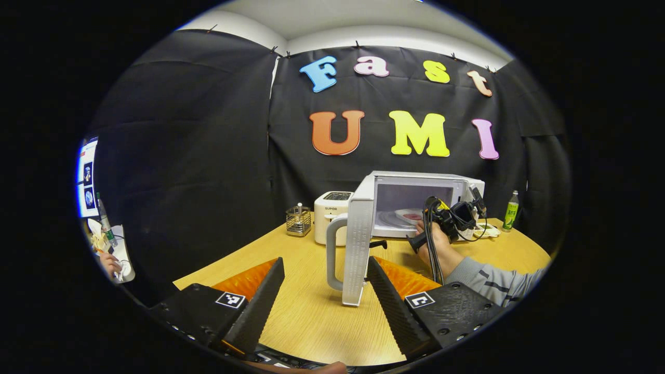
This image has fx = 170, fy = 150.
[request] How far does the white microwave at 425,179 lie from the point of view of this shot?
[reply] 43.0 cm
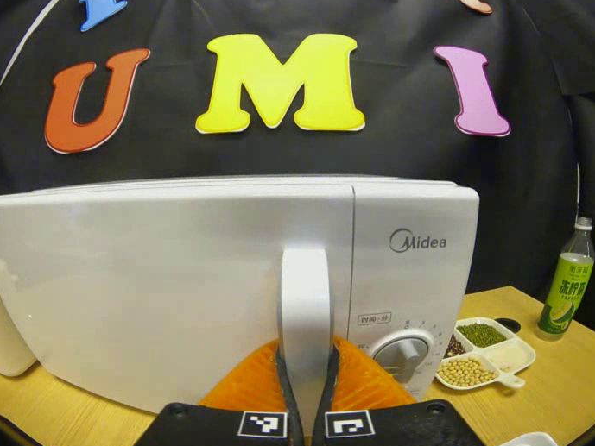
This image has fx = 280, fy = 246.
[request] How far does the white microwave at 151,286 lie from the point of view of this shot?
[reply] 12.5 cm
